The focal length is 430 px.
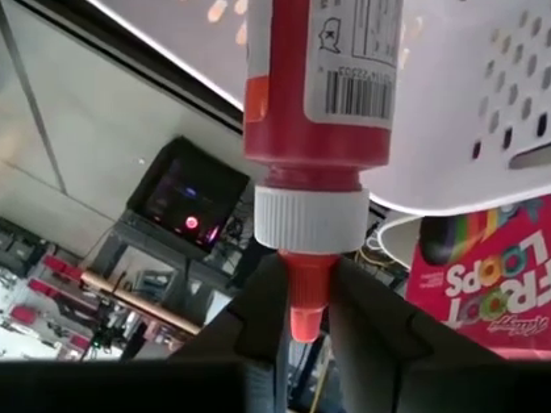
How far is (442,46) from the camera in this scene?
0.542ft

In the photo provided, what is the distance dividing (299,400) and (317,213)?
270.8cm

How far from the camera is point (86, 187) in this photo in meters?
3.738

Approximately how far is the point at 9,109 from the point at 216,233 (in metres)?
1.882

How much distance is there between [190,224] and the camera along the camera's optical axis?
2263 millimetres

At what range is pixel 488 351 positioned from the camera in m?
0.061

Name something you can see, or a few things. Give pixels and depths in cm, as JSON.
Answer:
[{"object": "red food-colouring bottle", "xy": [321, 83], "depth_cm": 8.0}]

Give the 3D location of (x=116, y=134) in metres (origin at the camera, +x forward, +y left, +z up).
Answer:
(2.598, 0.979, 0.441)

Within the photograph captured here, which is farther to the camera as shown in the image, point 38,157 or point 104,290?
point 38,157

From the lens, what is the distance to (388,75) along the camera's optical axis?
0.086m

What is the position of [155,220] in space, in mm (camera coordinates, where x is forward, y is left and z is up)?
(2212, 624, -72)

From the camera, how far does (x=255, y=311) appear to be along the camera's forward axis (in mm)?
74

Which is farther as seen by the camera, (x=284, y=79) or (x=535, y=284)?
(x=535, y=284)

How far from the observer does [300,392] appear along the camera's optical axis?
260.8 cm

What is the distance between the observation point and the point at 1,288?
4.449 meters

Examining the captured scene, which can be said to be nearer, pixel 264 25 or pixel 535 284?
pixel 264 25

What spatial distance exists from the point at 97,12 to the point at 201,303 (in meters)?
2.832

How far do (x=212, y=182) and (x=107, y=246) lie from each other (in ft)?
2.494
